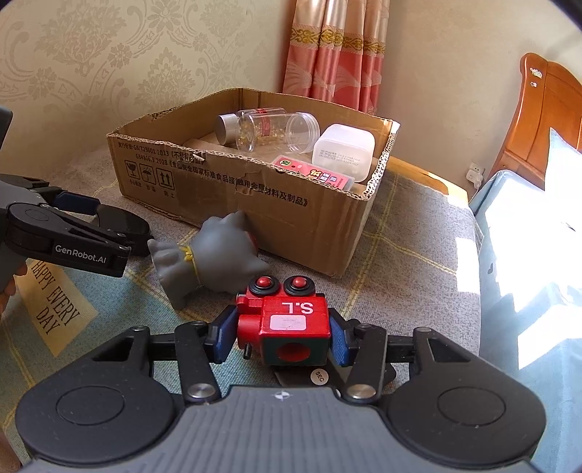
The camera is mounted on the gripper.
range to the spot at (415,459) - 3.3 cm
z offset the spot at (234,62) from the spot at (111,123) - 20.2 cm
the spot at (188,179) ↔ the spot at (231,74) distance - 55.4 cm
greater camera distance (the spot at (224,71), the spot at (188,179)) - the spot at (224,71)
